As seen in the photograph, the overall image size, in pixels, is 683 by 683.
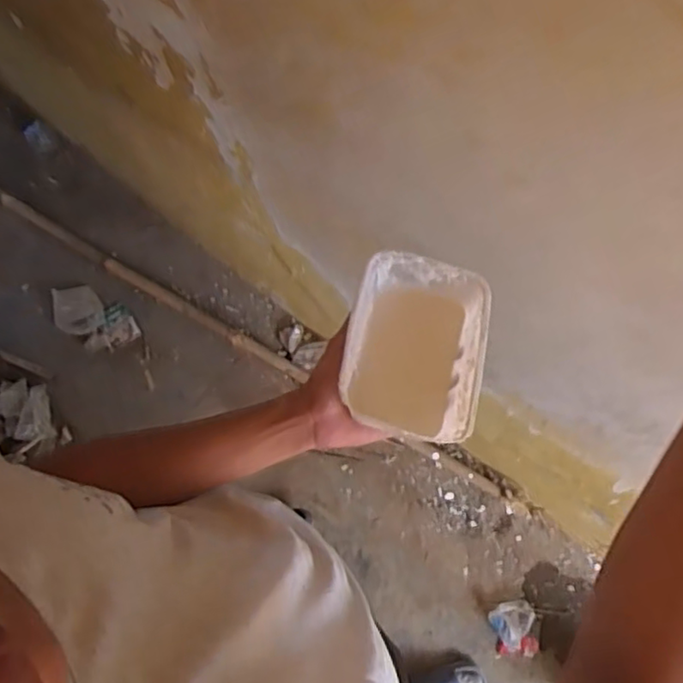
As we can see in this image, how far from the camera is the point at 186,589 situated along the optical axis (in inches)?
13.58

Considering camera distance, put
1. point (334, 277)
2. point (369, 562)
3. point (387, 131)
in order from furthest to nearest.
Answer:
1. point (369, 562)
2. point (334, 277)
3. point (387, 131)

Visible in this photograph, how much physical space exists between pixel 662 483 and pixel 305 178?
0.74 metres

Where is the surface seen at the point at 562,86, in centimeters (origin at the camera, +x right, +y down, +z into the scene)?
(16.9, -19.6, 49.9)

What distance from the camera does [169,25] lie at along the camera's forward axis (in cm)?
83.5

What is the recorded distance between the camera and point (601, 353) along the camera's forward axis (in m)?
0.74

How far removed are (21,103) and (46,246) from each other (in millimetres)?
411

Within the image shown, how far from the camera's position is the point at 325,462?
161.3 cm

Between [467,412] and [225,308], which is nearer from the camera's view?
[467,412]

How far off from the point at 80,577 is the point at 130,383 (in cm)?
146.7

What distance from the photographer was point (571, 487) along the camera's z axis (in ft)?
3.88

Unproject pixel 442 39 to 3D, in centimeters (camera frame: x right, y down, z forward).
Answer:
(8.3, -24.7, 53.4)

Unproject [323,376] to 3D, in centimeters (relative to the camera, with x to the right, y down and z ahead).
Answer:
(-1.6, 3.1, 58.5)

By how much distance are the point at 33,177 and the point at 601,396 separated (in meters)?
1.72

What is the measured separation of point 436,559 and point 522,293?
38.30 inches

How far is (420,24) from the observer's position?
1.768 feet

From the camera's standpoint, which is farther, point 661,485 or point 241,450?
point 241,450

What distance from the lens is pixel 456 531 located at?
61.55 inches

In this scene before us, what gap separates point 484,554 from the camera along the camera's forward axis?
1530 mm

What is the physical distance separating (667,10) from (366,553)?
1355mm

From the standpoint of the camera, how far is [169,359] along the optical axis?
5.485ft

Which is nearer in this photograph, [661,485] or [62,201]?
[661,485]

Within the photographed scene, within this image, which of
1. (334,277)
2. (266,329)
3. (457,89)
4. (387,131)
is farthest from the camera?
(266,329)
